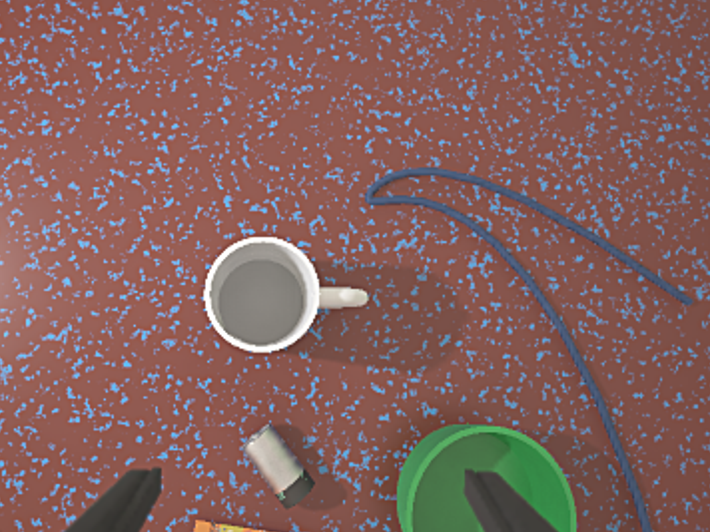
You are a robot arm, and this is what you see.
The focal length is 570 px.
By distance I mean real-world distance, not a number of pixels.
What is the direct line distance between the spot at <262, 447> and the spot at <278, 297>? 104 mm
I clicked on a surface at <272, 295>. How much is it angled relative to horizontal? 0°
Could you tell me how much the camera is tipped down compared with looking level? 78°
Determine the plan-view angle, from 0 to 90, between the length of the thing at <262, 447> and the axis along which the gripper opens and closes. 52°
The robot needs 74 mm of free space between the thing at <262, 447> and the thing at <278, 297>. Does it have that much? no
